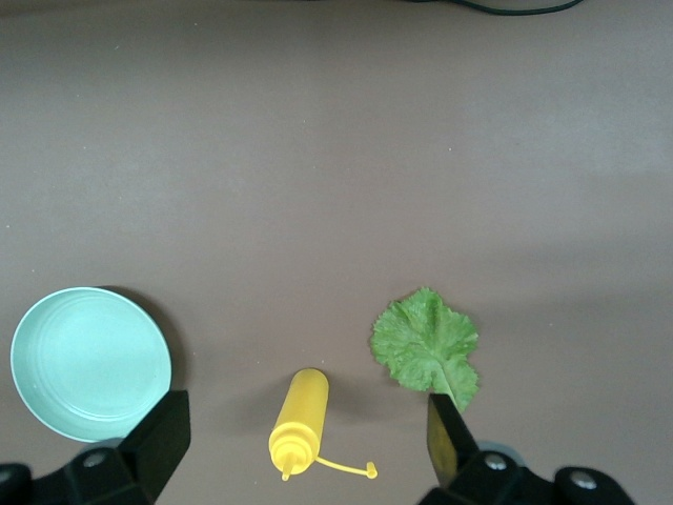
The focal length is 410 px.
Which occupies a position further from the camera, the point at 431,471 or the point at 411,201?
the point at 431,471

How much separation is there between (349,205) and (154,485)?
0.390 m

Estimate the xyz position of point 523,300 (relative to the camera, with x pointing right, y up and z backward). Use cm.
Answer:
(22.2, -5.6, -48.9)

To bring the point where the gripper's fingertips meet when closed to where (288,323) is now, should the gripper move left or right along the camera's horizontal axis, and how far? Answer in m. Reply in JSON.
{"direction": "left", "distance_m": 0.051}

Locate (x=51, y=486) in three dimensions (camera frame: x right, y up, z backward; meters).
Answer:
(-0.072, -0.058, -0.101)

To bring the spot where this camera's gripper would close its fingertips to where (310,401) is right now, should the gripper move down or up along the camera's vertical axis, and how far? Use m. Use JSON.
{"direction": "down", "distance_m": 0.094}

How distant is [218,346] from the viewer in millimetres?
510

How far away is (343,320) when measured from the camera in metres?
0.500

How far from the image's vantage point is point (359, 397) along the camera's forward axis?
1.678 ft

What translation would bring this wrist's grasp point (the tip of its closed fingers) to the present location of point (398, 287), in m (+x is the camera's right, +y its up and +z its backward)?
(0.082, 0.019, -0.329)

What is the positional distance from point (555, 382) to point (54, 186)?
66.3cm

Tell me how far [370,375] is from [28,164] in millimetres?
492

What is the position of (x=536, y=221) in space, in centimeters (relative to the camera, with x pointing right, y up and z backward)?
(23.3, 3.9, -47.7)

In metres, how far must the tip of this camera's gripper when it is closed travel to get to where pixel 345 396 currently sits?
0.368

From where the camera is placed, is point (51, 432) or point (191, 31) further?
point (51, 432)

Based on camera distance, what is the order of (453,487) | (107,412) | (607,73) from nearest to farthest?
(453,487)
(607,73)
(107,412)

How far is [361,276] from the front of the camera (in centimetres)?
49.2

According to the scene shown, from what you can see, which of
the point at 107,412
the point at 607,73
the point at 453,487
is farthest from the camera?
the point at 107,412

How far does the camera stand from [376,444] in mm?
518

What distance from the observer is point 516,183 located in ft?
1.552

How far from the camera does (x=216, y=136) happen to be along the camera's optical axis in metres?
0.479

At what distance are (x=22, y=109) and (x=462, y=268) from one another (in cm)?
56.1

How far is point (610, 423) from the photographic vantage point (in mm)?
503

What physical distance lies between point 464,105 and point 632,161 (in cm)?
20.5

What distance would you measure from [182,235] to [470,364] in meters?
0.387

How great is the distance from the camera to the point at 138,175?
1.602ft

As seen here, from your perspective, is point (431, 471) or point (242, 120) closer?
point (242, 120)
